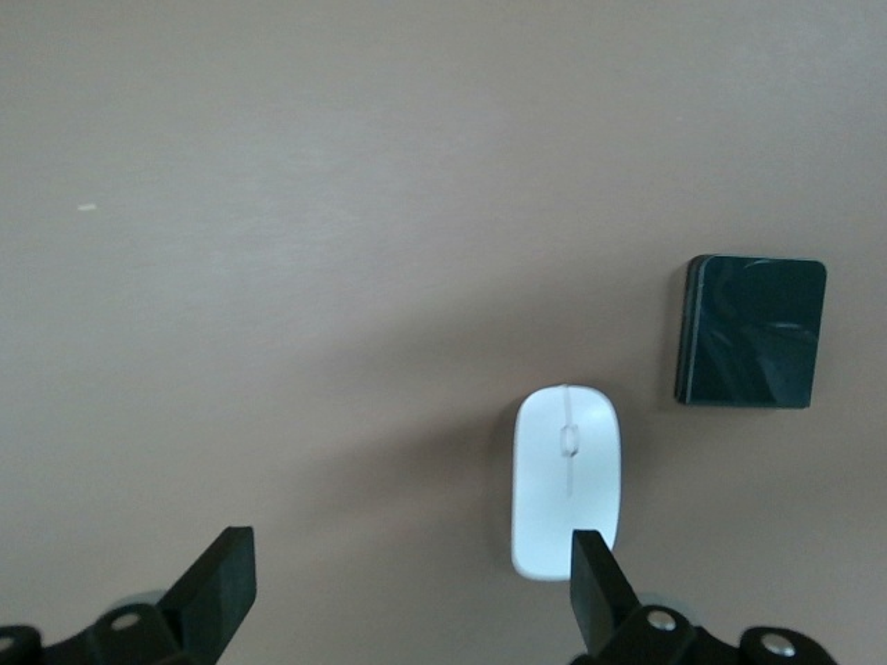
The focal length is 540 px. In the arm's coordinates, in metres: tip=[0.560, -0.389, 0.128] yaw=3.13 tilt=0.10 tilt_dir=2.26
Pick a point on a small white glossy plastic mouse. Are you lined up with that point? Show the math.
Small white glossy plastic mouse: at (566, 480)
Spot straight below the gripper: (413, 413)
Gap right in the picture ≈ 0.080 m
Gap up in the picture ≈ -0.035 m
Picture right, in the arm's axes = (cos(yaw), sin(yaw)) = (cos(3.13), sin(3.13)) = (-1.000, 0.012)
Picture up, in the arm's axes = (-sin(yaw), cos(yaw)) = (-0.012, -1.000)
Move = gap right × picture right + gap up × picture up = 0.080 × (-1.000, 0.012) + (-0.035) × (-0.012, -1.000) = (-0.080, 0.036) m
Goal = tip + move = (0.560, -0.389) + (-0.080, 0.036) = (0.480, -0.353) m
Length of the move = √((-0.080)² + 0.036²) = 0.088 m
Lined up (within 0.02 m)? 0.088 ≥ 0.02, so no
